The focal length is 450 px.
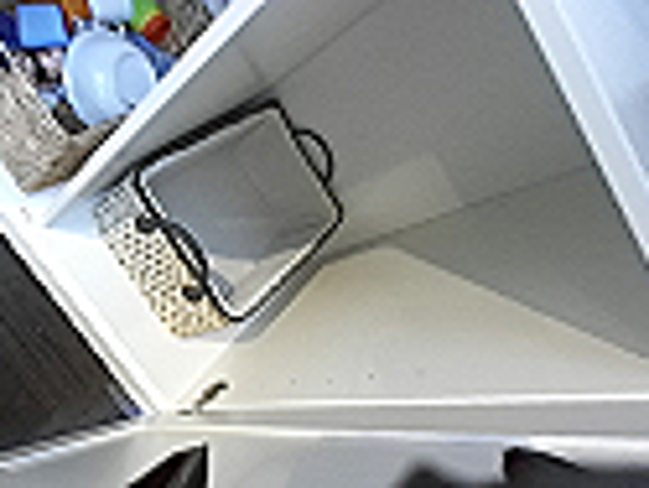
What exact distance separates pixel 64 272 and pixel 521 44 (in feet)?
2.61

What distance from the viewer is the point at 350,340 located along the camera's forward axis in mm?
679

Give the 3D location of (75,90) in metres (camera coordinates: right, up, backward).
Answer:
(-0.412, 0.254, -0.712)

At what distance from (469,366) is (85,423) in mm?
651

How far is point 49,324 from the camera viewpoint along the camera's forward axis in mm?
751

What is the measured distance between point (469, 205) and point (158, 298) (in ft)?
1.95

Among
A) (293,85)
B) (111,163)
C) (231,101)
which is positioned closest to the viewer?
(111,163)

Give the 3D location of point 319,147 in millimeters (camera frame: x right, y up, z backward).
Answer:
(-12, 194, -922)

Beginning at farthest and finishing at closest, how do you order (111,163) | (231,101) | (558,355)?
(231,101), (111,163), (558,355)

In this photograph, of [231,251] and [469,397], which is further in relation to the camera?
[231,251]

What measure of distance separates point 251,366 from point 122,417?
0.890 feet

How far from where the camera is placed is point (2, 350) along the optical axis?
68.9cm

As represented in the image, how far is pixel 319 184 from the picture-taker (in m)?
0.93

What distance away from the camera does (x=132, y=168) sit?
0.65 metres

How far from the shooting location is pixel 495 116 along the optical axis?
0.76 meters

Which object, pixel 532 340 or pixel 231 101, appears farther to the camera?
pixel 231 101

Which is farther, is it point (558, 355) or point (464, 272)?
point (464, 272)

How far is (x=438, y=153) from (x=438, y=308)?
12.74 inches

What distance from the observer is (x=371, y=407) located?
0.51m

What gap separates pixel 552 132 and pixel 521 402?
1.587 ft

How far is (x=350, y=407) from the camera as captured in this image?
0.53 m

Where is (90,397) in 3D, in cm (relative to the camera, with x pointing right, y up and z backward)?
(-41.8, -27.5, -76.9)

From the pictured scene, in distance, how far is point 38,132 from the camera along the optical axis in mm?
576
